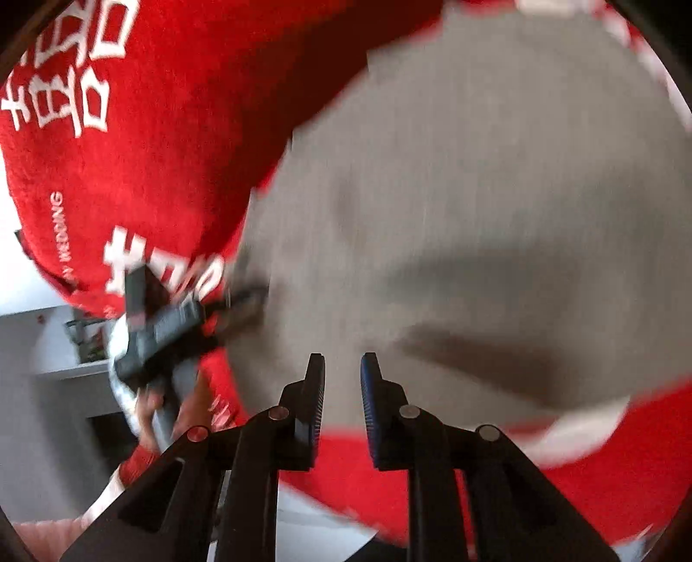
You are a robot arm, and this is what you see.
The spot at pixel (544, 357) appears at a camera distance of 9.9 cm.
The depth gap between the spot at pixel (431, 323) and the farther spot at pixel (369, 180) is 3.6 cm.
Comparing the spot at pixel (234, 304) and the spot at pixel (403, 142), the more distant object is the spot at pixel (234, 304).
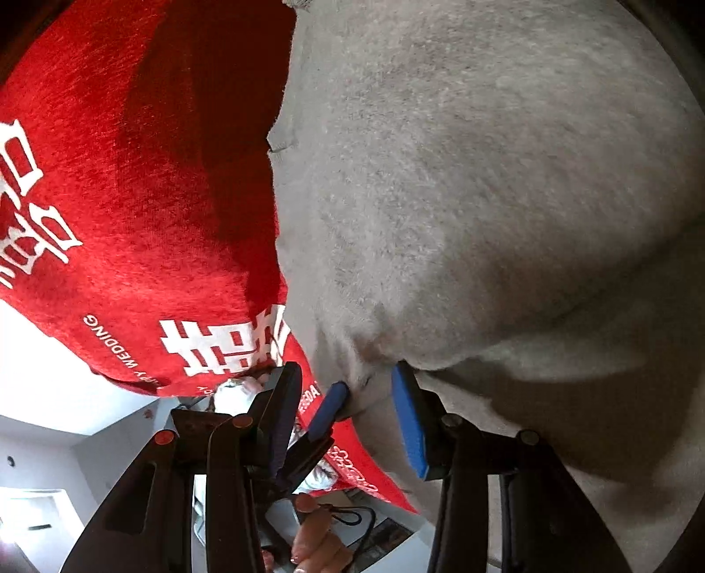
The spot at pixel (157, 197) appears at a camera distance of 17.8 cm.
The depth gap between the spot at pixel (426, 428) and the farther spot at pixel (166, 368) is 51.2 cm.
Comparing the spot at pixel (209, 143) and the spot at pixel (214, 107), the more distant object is the spot at pixel (209, 143).
